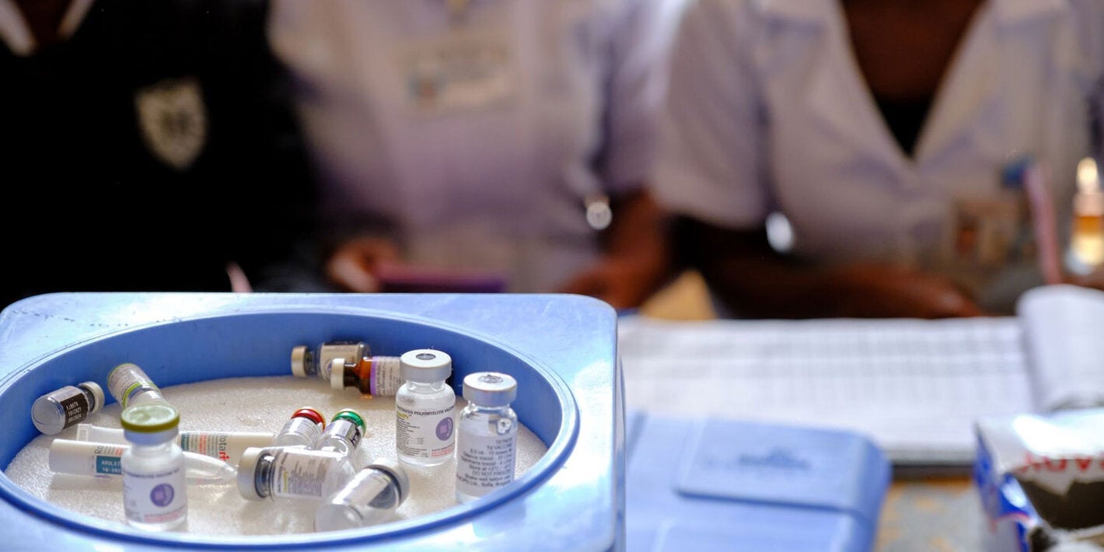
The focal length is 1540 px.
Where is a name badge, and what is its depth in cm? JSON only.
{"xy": [459, 72], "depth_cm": 107.6}
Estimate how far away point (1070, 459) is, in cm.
61.1
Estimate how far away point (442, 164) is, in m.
1.086
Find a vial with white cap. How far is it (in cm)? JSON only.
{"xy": [486, 435], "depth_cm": 52.1}
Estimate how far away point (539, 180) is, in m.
1.115
